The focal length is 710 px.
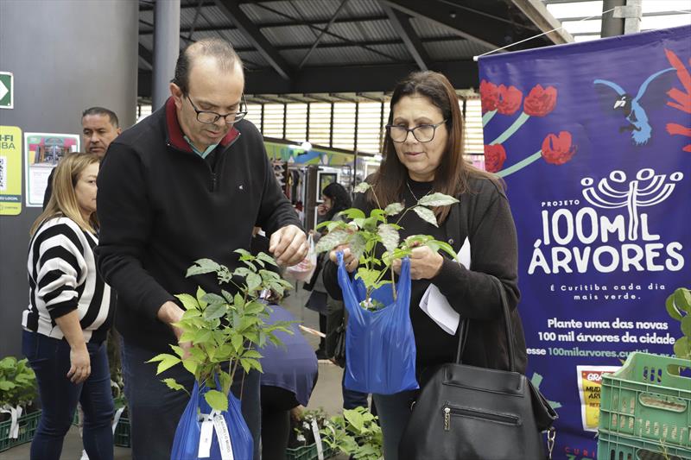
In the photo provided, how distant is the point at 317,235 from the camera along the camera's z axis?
305 inches

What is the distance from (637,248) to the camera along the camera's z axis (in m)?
2.96

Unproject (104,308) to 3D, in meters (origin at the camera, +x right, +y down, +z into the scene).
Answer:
(-1.04, 0.34, 3.09)

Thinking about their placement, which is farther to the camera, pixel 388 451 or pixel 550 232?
pixel 550 232

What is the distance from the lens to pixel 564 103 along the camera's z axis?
315 cm

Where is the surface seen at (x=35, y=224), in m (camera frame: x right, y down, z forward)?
(-1.33, -0.02, 3.07)

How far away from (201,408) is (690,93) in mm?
2350

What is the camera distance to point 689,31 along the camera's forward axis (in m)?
2.85

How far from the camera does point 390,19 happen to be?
17250 mm

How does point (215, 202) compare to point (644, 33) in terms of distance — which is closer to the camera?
point (215, 202)

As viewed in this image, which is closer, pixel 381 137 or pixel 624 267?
pixel 381 137

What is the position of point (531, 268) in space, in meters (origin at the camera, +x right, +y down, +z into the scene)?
(0.82, 0.17, 3.16)

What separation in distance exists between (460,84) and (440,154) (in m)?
17.5

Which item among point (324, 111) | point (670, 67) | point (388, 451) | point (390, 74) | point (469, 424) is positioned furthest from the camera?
point (324, 111)

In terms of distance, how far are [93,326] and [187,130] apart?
1591mm

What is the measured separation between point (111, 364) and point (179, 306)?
2657mm

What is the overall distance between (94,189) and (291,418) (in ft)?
5.23

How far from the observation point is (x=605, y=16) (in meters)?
3.69

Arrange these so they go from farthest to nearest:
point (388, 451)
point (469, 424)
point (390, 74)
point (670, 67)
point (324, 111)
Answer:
point (324, 111) > point (390, 74) > point (670, 67) > point (388, 451) > point (469, 424)

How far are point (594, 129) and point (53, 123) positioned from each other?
3334mm

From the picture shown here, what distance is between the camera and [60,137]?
462 centimetres

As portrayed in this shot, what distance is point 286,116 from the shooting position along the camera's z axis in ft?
80.1

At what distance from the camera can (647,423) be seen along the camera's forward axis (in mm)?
1604
